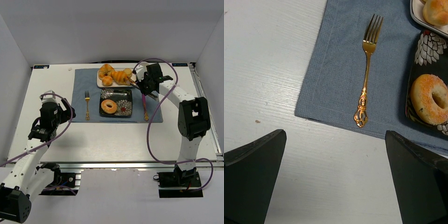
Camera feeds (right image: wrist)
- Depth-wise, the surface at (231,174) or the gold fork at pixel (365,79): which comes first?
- The surface at (231,174)
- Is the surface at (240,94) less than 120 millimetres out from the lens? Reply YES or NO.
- NO
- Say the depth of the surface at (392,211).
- 322 millimetres
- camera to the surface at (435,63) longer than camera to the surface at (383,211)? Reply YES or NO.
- YES
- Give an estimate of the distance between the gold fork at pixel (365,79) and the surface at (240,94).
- 204 millimetres
